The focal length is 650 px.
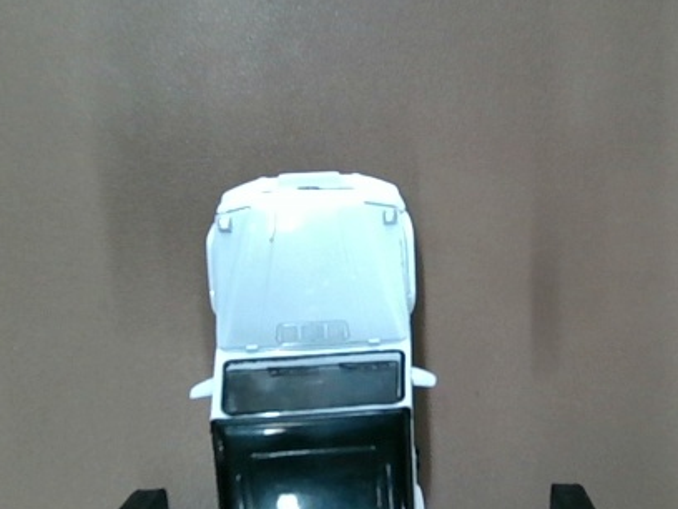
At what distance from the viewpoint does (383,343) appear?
0.512 ft

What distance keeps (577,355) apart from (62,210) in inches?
5.99

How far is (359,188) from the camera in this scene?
6.37 inches

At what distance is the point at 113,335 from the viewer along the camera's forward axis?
0.617ft

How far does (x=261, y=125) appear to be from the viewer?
180 millimetres

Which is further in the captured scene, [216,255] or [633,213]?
[633,213]

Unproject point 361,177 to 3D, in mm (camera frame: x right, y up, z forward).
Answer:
(6, 21, 177)

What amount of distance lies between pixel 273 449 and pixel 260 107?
0.091 m

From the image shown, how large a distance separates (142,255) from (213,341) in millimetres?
31

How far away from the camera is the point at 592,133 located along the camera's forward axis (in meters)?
0.178

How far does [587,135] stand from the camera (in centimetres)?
17.8

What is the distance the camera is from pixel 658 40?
6.85 inches

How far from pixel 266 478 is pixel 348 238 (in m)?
0.057

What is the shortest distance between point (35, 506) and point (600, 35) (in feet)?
0.691

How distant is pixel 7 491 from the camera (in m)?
0.194

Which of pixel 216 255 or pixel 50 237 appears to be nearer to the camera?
pixel 216 255

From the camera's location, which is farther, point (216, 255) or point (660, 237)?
point (660, 237)

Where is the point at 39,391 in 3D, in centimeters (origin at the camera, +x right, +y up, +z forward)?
(-8.4, -3.9, 19.0)

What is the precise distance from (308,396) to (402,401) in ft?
0.070

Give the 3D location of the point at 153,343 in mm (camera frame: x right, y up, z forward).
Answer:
(-52, -25, 188)

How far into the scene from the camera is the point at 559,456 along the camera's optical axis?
190mm
